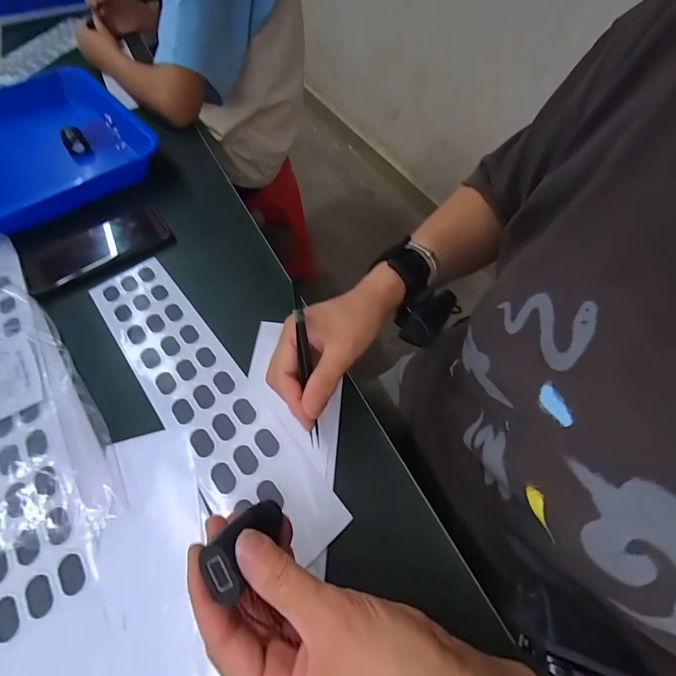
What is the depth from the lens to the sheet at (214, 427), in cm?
33.5
